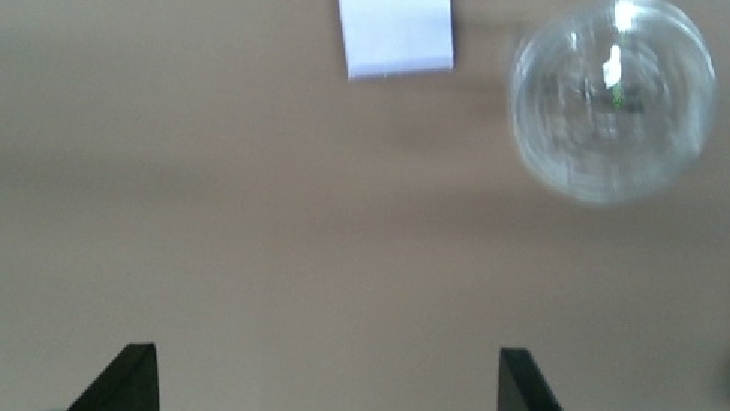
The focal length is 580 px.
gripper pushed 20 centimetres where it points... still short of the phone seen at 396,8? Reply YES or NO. YES.
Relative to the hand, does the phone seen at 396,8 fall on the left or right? Right.
